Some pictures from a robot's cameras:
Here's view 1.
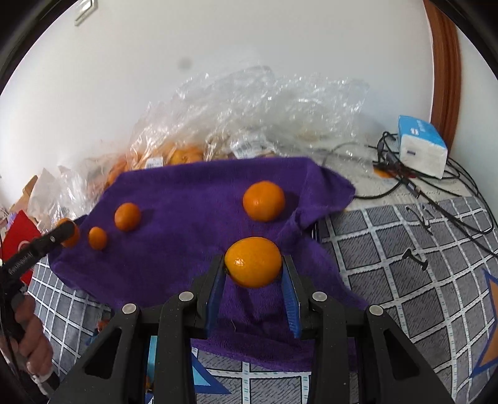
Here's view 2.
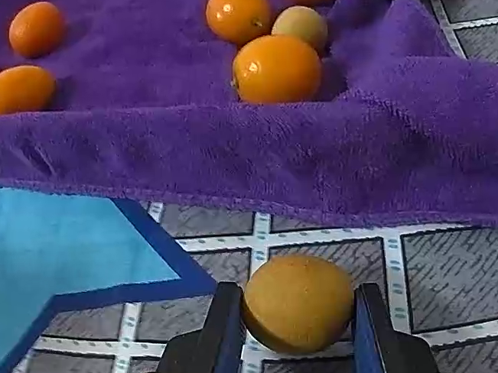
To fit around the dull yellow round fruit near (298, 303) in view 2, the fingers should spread 3 centimetres.
